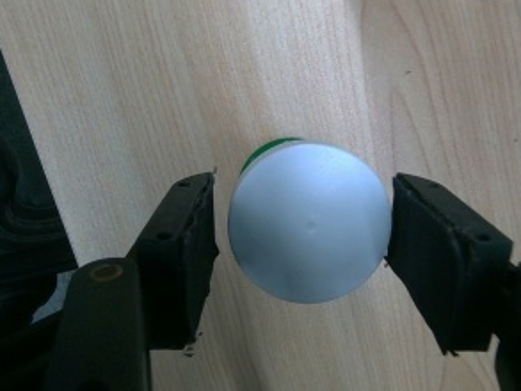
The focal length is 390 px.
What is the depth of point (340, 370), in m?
0.158
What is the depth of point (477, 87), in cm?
14.4
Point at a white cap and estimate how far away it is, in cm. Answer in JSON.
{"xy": [306, 223], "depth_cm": 8.5}
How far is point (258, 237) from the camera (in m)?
0.086
